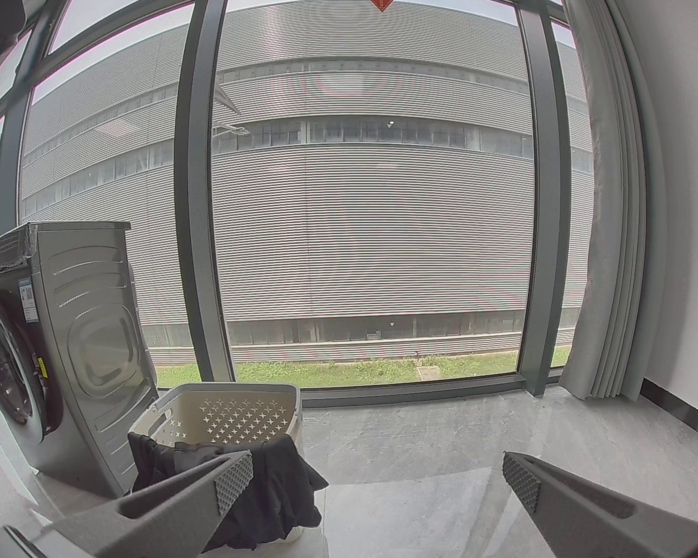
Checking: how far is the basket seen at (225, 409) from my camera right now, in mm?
657

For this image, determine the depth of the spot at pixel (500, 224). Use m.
1.082

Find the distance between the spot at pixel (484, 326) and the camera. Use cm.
114.6

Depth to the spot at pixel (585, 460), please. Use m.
0.579

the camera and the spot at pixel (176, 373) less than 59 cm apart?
no

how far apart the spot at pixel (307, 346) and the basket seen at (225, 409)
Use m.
0.517

